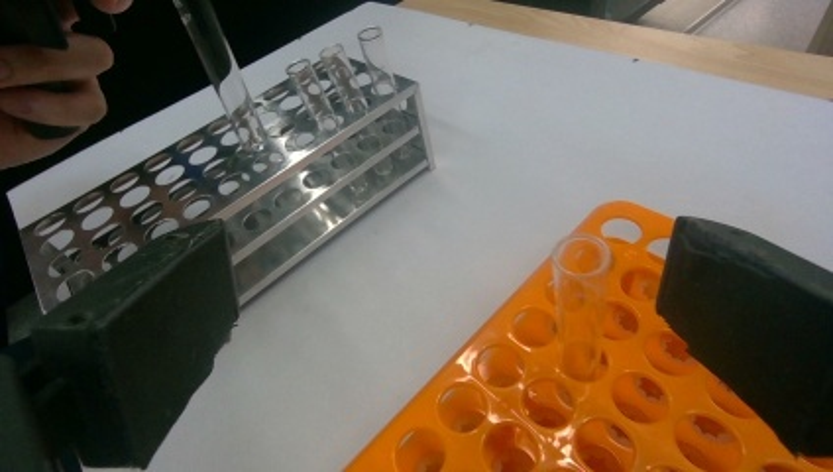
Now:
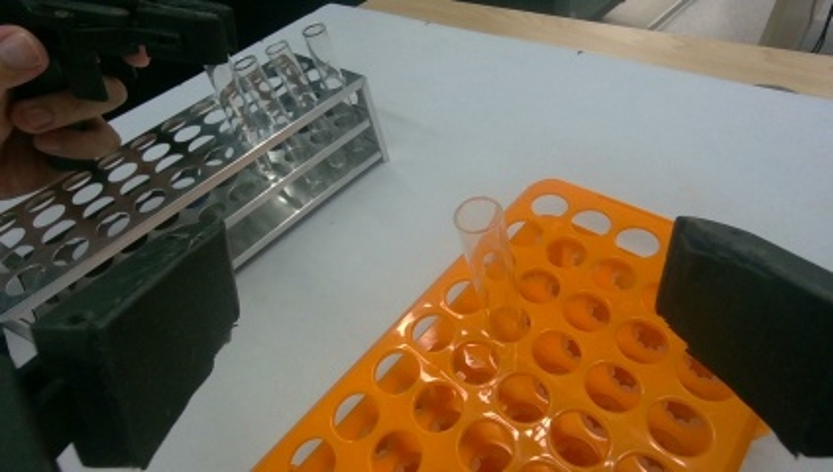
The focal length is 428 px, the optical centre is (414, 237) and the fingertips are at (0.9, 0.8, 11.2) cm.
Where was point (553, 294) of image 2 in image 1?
[627, 328]
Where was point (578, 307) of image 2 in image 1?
[658, 346]
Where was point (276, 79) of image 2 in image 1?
[325, 82]
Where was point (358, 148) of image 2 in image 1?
[404, 155]
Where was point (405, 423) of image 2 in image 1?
[473, 465]
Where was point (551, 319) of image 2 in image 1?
[631, 360]
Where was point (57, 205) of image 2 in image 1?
[105, 207]
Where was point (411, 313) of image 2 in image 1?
[476, 342]
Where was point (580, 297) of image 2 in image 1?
[660, 336]
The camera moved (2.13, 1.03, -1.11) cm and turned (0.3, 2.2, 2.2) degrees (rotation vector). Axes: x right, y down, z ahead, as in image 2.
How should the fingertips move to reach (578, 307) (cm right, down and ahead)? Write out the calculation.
In image 1: (658, 346)
Lens distortion: small
Without the rotation = (658, 346) rotated by (-0.3, -2.2, -2.2) degrees = (641, 337)
Disparity in x = 641 - 578 = 63 px
Pixels from centre = 641 - 414 = 227 px
Depth = (focal length × move right - pixels from centre × move ahead) / disparity = (428 × 2.13 - 227 × (-1.11)) / 63 = (911.64 - (-251.97)) / 63 = 1163.61 / 63 = 18.5 cm
Right of the camera = (x - centre x) × depth / focal length = (578 - 414) × 18.5 / 428 = 7.1 cm
Down from the camera = (y - centre y) × depth / focal length = (307 - 237) × 18.5 / 428 = 3.0 cm
From the fingertips = (right, down, depth) - fingertips = (7.1, 3.0, 18.5) - (0.9, 0.8, 11.2) = (6.2, 2.2, 7.3) cm
If I closed now, would that point be between the fingertips? no
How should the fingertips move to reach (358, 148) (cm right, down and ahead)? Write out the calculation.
In image 1: (404, 155)
Lens distortion: small
Without the rotation = (404, 155) rotated by (-0.3, -2.2, -2.2) degrees = (384, 158)
Disparity in x = 384 - 358 = 26 px
Pixels from centre = 384 - 414 = -30 px
Depth = (focal length × move right - pixels from centre × move ahead) / disparity = (428 × 2.13 - (-30) × (-1.11)) / 26 = (911.64 - 33.3) / 26 = 878.34 / 26 = 33.8 cm
Right of the camera = (x - centre x) × depth / focal length = (358 - 414) × 33.8 / 428 = -4.4 cm
Down from the camera = (y - centre y) × depth / focal length = (148 - 237) × 33.8 / 428 = -7.0 cm
From the fingertips = (right, down, depth) - fingertips = (-4.4, -7.0, 33.8) - (0.9, 0.8, 11.2) = (-5.3, -7.8, 22.6) cm
If I closed now, would that point be between the fingertips? no
